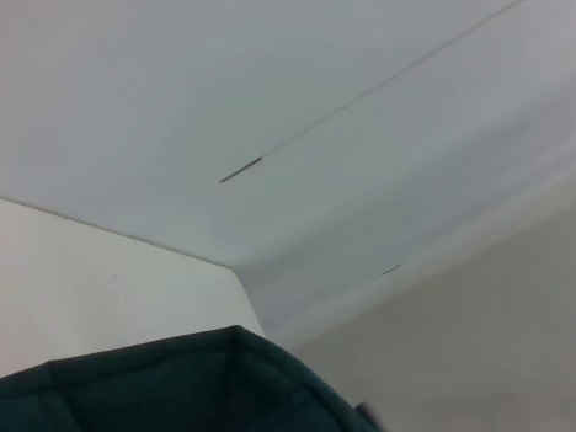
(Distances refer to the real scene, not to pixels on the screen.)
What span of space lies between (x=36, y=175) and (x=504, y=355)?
113.4 centimetres

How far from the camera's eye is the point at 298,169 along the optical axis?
2.289 feet

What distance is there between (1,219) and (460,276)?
3.600ft

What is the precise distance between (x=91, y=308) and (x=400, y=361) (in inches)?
40.33

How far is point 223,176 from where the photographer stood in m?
0.641

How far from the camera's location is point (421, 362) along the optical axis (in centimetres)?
147.3

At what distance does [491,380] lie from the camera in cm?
144.3

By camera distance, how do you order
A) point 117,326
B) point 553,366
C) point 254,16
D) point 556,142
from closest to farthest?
point 254,16 → point 117,326 → point 556,142 → point 553,366

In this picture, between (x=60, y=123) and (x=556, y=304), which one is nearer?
(x=60, y=123)

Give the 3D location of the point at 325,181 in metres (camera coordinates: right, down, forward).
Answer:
(0.038, -0.035, 0.755)

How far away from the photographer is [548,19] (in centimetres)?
62.9

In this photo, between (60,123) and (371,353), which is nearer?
(60,123)

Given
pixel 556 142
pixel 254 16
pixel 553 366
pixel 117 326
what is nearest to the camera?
pixel 254 16

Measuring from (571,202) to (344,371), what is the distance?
534 mm

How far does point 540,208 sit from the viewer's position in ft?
4.323

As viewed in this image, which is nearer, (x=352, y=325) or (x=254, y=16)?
(x=254, y=16)

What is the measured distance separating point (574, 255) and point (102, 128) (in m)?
1.136

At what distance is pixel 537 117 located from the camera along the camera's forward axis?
0.849m

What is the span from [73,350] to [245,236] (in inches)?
13.34

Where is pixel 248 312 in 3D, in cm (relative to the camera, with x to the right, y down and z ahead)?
(-4.7, 11.4, 88.5)

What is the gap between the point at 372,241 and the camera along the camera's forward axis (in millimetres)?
1046

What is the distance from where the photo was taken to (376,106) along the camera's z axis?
641mm

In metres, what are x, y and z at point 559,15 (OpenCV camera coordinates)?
(0.221, -0.164, 0.634)
